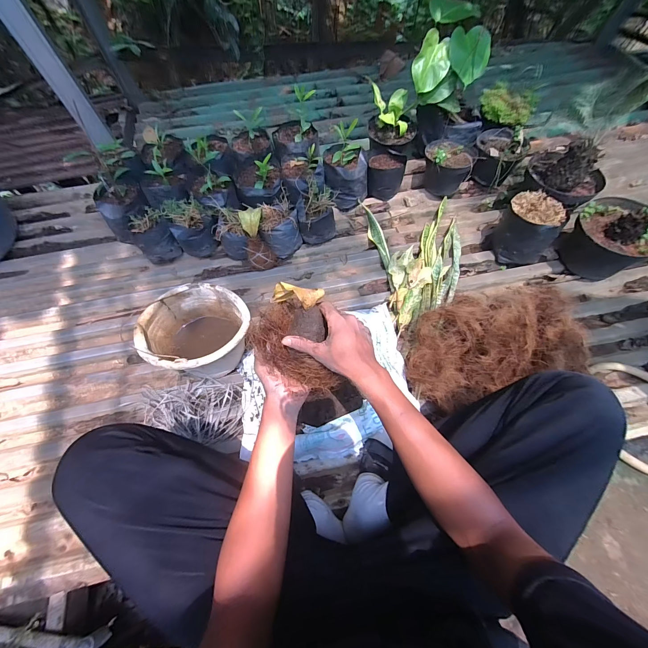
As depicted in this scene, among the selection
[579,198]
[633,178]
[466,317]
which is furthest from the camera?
[633,178]

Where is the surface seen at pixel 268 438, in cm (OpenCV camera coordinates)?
(-8.1, 16.8, 43.2)

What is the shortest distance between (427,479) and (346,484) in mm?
362

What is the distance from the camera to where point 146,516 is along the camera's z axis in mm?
366

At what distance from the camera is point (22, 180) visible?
1167 millimetres

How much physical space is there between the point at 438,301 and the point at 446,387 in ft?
0.88

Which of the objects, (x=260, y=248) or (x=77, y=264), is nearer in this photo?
(x=260, y=248)

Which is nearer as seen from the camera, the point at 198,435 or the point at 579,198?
the point at 198,435

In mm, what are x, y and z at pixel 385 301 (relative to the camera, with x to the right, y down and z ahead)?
(181, -66, 865)

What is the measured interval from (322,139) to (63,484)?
4.331 feet

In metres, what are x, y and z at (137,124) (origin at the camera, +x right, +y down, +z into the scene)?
(-0.807, -0.863, 1.273)

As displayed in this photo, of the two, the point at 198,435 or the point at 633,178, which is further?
the point at 633,178

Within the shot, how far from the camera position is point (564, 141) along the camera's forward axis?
1.15 meters

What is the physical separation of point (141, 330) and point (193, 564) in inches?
19.84

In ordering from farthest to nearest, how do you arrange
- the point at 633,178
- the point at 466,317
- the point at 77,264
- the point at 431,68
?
the point at 633,178 > the point at 77,264 > the point at 431,68 > the point at 466,317

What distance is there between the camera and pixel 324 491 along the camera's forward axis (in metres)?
0.68

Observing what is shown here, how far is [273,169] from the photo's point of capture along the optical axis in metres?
0.97

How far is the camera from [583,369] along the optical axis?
2.112 ft

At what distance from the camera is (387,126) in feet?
3.36

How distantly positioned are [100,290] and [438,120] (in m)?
1.28

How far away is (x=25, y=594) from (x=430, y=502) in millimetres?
846

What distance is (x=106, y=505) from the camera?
1.168 ft

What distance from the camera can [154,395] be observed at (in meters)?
0.75
